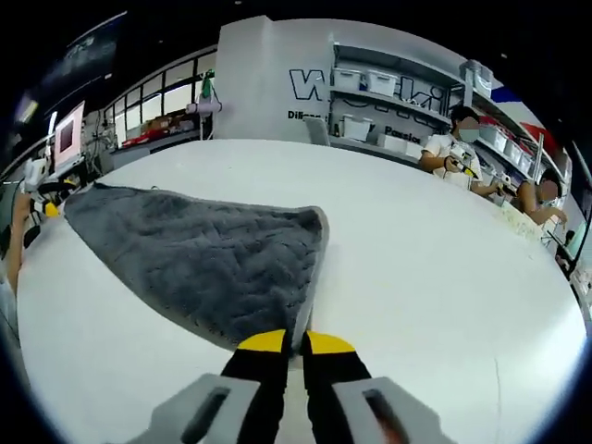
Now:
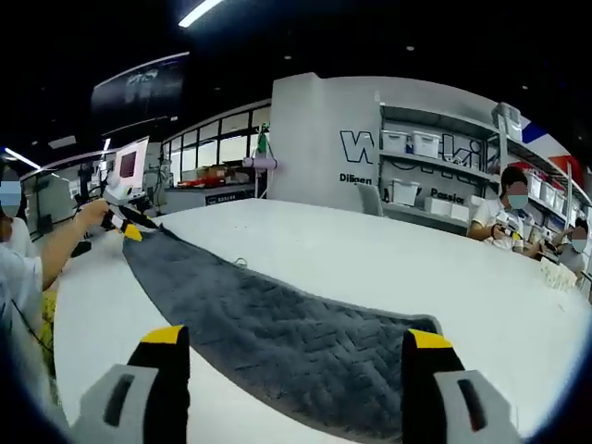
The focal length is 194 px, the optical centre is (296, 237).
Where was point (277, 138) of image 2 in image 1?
[222, 81]
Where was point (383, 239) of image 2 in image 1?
[324, 162]
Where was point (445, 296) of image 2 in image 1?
[391, 213]
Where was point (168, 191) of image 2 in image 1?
[114, 155]
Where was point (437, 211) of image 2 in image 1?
[390, 147]
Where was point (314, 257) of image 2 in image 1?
[242, 179]
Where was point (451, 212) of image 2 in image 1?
[406, 149]
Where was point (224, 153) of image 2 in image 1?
[168, 104]
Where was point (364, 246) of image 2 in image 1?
[301, 167]
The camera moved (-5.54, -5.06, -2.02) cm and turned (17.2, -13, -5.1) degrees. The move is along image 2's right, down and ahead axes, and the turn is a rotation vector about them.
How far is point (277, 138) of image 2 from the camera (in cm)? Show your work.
Same point in image 1: (222, 81)
Lens distortion: too large to triangulate
Depth by eye ~ 266.3 cm
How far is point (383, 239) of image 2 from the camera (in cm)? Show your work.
Same point in image 1: (324, 162)
Lens distortion: too large to triangulate
Depth by eye ~ 58.7 cm
